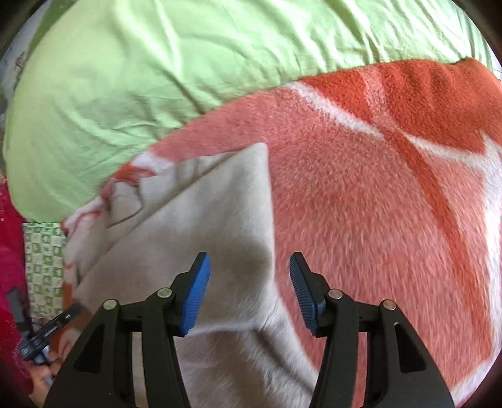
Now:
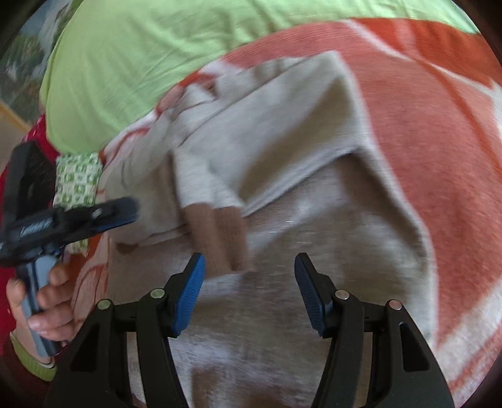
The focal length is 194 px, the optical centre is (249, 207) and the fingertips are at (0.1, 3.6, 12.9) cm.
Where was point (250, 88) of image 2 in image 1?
[168, 197]
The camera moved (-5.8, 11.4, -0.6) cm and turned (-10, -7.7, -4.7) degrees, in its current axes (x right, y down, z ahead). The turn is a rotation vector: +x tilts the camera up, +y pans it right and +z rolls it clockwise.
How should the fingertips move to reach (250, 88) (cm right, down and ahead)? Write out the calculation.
Match in image 1: (168, 197)
Lens distortion: too large to triangulate
Depth by eye ≈ 24.5 cm
Right of the camera ≈ 0.2 cm
Down from the camera ≈ -17.4 cm
From the fingertips = (right, down, depth) - fingertips = (0.2, -17.4, 24.5) - (0.1, 3.6, 12.9) = (0.1, -21.0, 11.6) cm
Between the fingers? no
